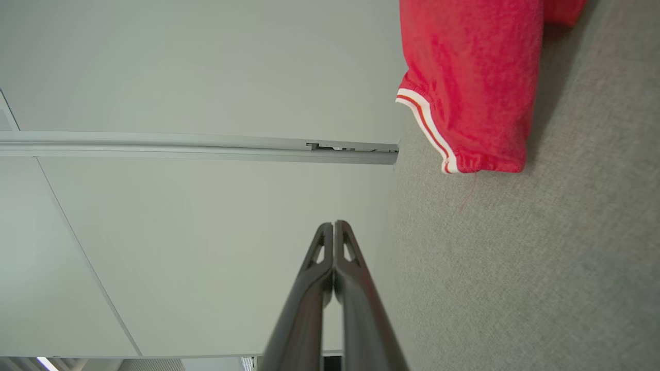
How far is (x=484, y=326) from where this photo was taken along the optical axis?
189mm

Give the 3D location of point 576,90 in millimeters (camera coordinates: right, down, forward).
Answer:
(127, -48, 125)

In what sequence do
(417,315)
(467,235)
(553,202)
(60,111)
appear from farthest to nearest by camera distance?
(60,111), (417,315), (467,235), (553,202)

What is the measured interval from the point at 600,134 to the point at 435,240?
0.176 m

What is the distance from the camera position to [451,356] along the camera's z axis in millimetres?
234

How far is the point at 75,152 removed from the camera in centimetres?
57.1

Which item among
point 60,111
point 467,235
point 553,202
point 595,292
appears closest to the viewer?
point 595,292

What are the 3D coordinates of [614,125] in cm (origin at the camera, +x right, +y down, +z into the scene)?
(12.7, -2.6, 10.7)

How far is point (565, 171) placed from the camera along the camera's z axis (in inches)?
5.16

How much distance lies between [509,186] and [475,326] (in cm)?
11.7

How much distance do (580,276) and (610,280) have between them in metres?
0.014

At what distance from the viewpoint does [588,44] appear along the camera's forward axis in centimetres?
11.8

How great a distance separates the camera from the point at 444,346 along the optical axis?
24.8cm

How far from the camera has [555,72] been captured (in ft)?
0.453

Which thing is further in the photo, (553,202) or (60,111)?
(60,111)

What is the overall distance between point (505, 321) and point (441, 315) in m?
0.094

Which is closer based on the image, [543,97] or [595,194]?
[595,194]

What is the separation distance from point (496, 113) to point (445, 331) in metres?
0.213

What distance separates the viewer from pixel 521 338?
0.154m

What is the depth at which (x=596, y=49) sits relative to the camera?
4.50 inches

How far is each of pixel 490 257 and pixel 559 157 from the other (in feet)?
0.284

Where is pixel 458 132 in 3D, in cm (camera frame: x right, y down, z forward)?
(8.6, -3.4, 16.9)

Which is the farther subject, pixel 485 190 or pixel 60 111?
pixel 60 111
